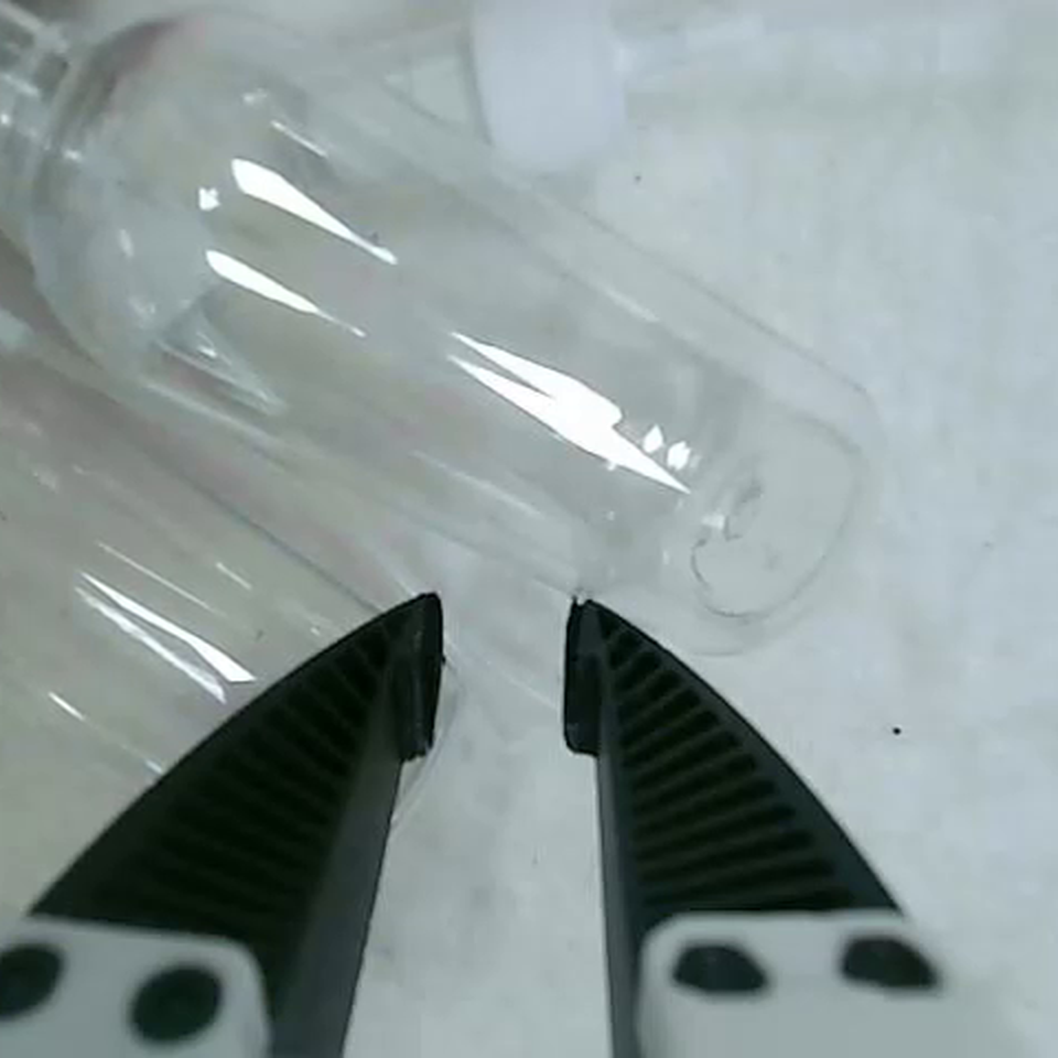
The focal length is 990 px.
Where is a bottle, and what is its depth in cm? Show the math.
Location: (278, 254)
Edges: (262, 449), (456, 146)
Size in pixels = sqrt((456 - 262)**2 + (449 - 146)**2) = 360 px
Actual size ~ 5.6 cm
Distance from the camera = focal length * actual size / size in pixels = 990 * 5.6 / 360 = 15.4 cm
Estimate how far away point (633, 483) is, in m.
0.161
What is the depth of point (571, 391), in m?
0.158
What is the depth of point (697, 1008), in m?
0.069
